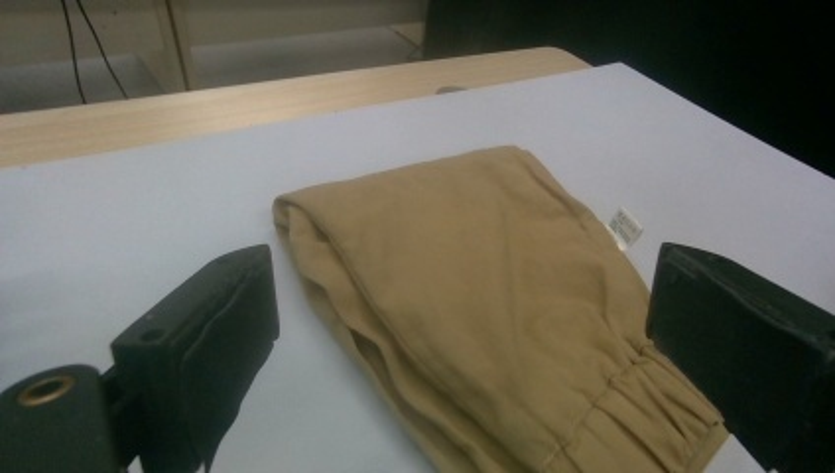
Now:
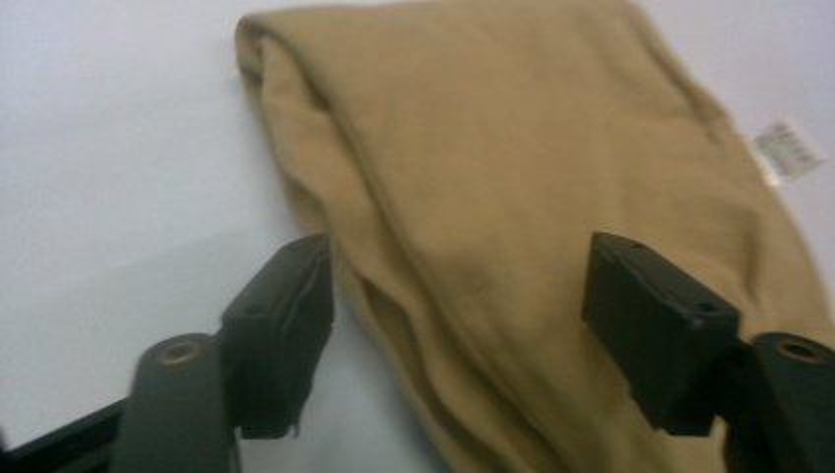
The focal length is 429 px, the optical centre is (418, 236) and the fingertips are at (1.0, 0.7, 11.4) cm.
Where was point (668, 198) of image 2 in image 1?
[550, 266]
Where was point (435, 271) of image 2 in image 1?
[391, 319]
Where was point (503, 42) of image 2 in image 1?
[433, 189]
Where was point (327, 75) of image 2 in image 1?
[325, 221]
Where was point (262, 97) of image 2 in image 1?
[289, 238]
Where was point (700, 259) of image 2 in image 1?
[573, 300]
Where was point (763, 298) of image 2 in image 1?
[610, 318]
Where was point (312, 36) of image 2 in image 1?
[315, 201]
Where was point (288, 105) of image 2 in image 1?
[304, 240]
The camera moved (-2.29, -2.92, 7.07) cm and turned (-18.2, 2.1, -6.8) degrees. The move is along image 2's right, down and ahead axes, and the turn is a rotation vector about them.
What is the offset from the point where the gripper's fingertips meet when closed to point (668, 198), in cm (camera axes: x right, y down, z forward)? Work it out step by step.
Same point in image 1: (550, 266)
Lens distortion: small
Corrected for the turn = (550, 266) rotated by (18.2, -2.1, 6.8) degrees = (539, 143)
Disparity in x = 539 - 668 = -129 px
Pixels from centre = 539 - 418 = 121 px
Depth = (focal length × move right - pixels from centre × move ahead) / disparity = (429 × (-2.29) - 121 × 7.07) / (-129) = (-982.41 - 855.47) / (-129) = -1837.88 / (-129) = 14.2 cm
Right of the camera = (x - centre x) × depth / focal length = (668 - 418) × 14.2 / 429 = 8.3 cm
Down from the camera = (y - centre y) × depth / focal length = (198 - 236) × 14.2 / 429 = -1.3 cm
From the fingertips = (right, down, depth) - fingertips = (8.3, -1.3, 14.2) - (1.0, 0.7, 11.4) = (7.3, -2.0, 2.8) cm
If I closed now, would that point be between the fingertips? no
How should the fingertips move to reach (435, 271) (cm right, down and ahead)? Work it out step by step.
Same point in image 1: (391, 319)
Lens distortion: small
Corrected for the turn = (391, 319) rotated by (18.2, -2.1, 6.8) degrees = (374, 177)
Disparity in y = 177 - 271 = -94 px
Pixels from centre = 177 - 236 = -59 px
Depth = (focal length × move down - pixels from centre × move ahead) / disparity = (429 × (-2.92) - (-59) × 7.07) / (-94) = (-1252.68 - (-417.13)) / (-94) = -835.55 / (-94) = 8.9 cm
Right of the camera = (x - centre x) × depth / focal length = (435 - 418) × 8.9 / 429 = 0.4 cm
Down from the camera = (y - centre y) × depth / focal length = (271 - 236) × 8.9 / 429 = 0.7 cm
From the fingertips = (right, down, depth) - fingertips = (0.4, 0.7, 8.9) - (1.0, 0.7, 11.4) = (-0.6, 0.0, -2.5) cm
If I closed now, would that point be between the fingertips? yes
